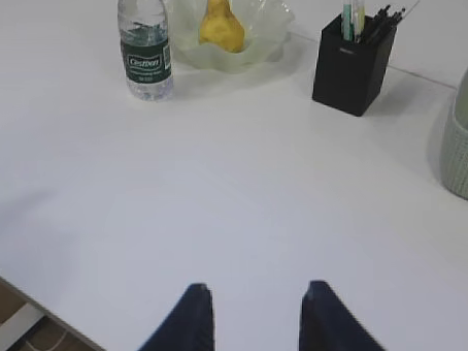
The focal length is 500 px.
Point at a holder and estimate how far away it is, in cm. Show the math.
Pixel: (351, 71)
Edges: (318, 58), (383, 73)
Apparent size = √((383 - 318)² + (73 - 58)²) = 67 px
Real size ≈ 8.7 cm
Depth = focal length · real size / apparent size = 500 · 8.7 / 67 = 64.9 cm
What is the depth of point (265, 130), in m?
0.639
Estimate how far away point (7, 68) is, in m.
0.716
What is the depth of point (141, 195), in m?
0.550
